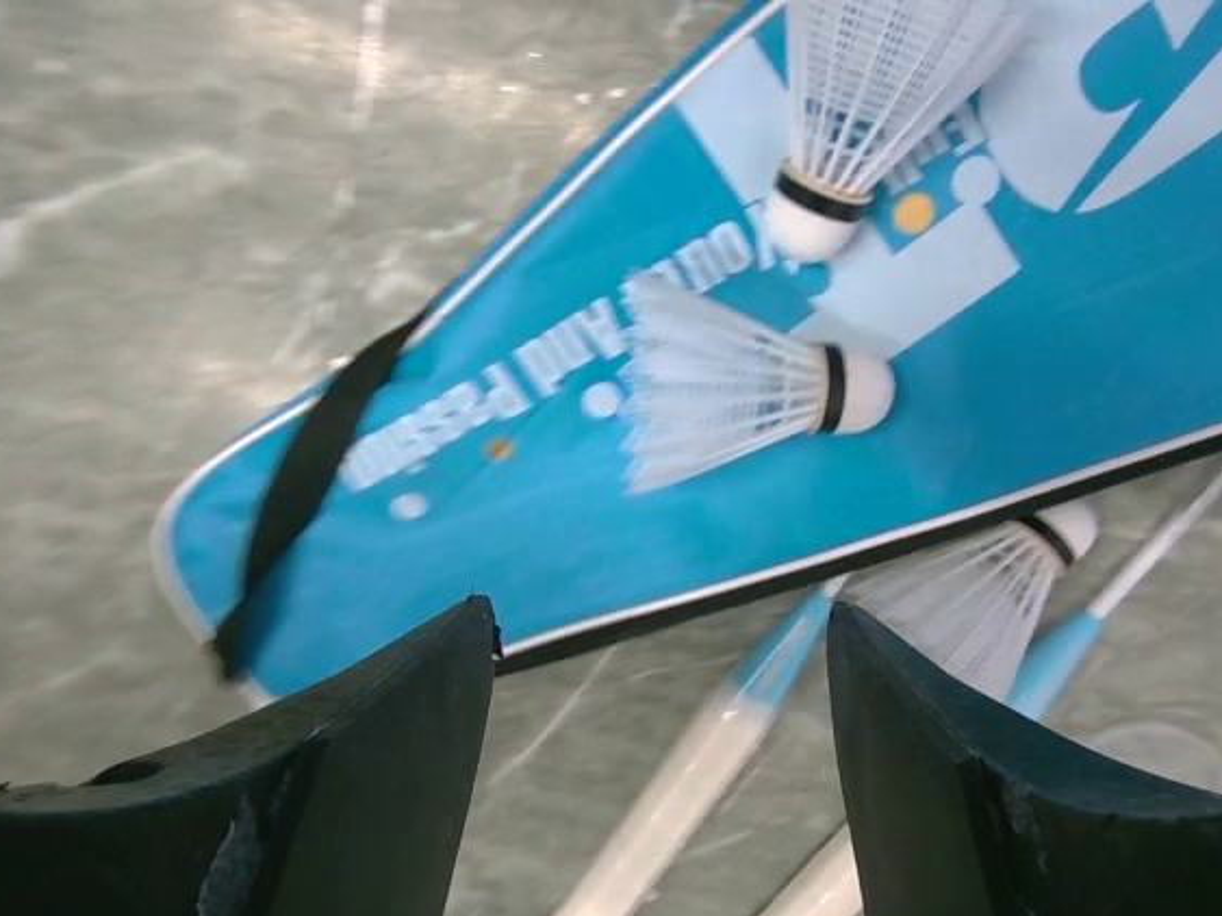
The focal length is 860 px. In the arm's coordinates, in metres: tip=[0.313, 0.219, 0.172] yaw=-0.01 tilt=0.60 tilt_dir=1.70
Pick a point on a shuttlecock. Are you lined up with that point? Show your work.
Shuttlecock: pixel (723, 385)
Spot straight below the gripper: (706, 473)
Offset right in the picture ~ 0.005 m
Offset up in the picture ~ 0.027 m
Picture right, in the arm's axes = (cos(yaw), sin(yaw)) = (cos(-0.01), sin(-0.01)) = (1.000, -0.010)
Picture up, in the arm's axes = (-sin(yaw), cos(yaw)) = (0.010, 1.000)
Move = offset right * picture right + offset up * picture up = 0.005 * (1.000, -0.010) + 0.027 * (0.010, 1.000) = (0.005, 0.027) m
Goal = tip + move = (0.313, 0.219) + (0.005, 0.027) = (0.318, 0.246) m
Distance to move = sqrt(0.005**2 + 0.027**2) = 0.027 m
Lined up (within 0.02 m)? 0.027 >= 0.02, so no
